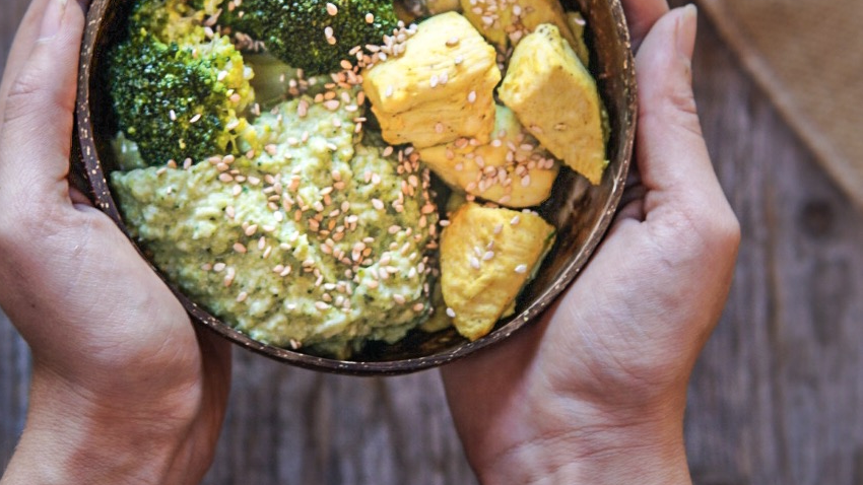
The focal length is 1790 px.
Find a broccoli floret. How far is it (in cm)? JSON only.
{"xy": [178, 88], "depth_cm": 42.4}
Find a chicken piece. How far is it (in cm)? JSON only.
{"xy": [557, 100], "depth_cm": 42.8}
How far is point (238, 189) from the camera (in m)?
0.424
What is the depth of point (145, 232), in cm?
42.8
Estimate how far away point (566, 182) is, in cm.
44.3
